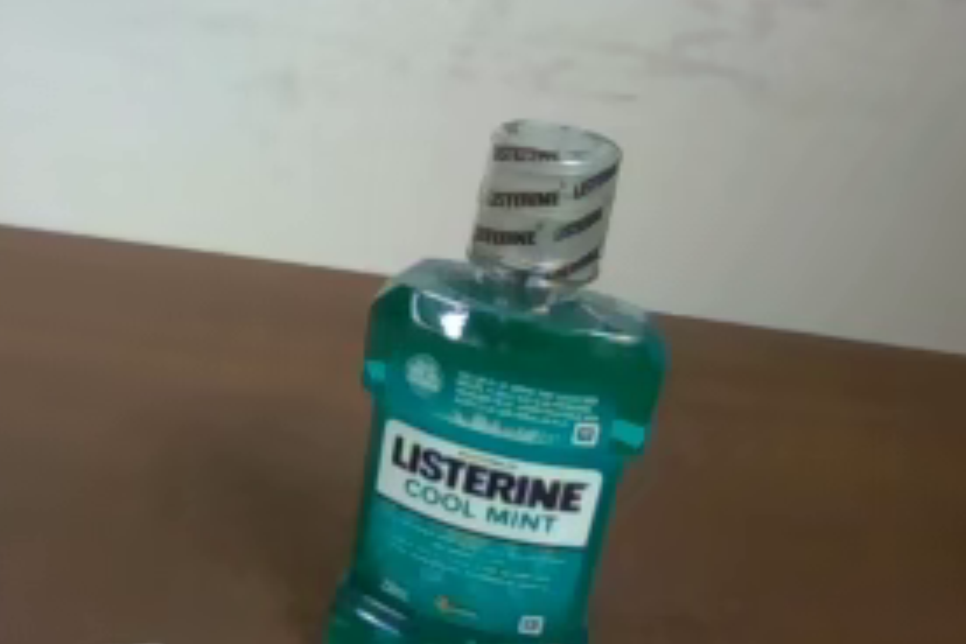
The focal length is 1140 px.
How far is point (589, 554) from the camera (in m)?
0.31
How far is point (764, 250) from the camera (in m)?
0.60
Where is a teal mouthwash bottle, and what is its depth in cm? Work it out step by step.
Location: (512, 355)
Endpoints: (370, 388), (635, 454)
Size in the image = √((635 − 370)² + (454 − 388)²) = 273 px
Real size ≈ 7.0 cm
Distance = focal length × real size / size in the image = 1140 × 7.0 / 273 = 29.2 cm
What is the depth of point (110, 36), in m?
0.59
